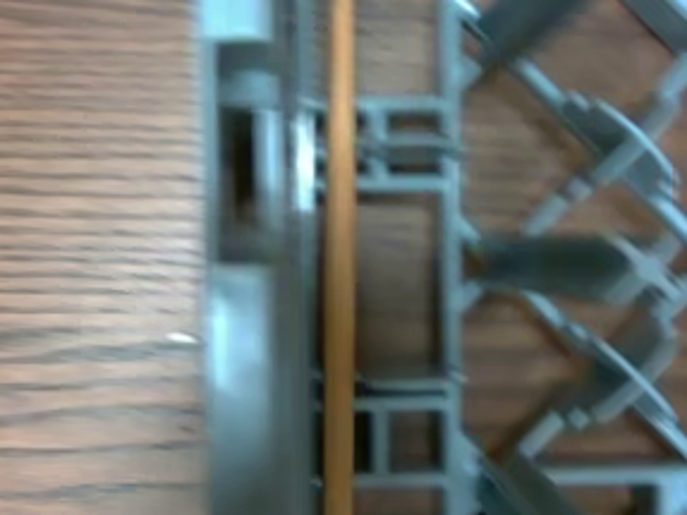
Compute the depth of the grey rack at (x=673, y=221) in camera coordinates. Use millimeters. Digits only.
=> 204
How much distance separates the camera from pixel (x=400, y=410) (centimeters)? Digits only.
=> 19.4
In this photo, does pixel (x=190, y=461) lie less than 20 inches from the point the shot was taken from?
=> yes
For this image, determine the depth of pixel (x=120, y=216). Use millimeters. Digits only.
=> 199
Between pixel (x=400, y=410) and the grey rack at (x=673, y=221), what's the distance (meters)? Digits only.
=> 0.084
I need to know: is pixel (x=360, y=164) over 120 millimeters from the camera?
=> yes
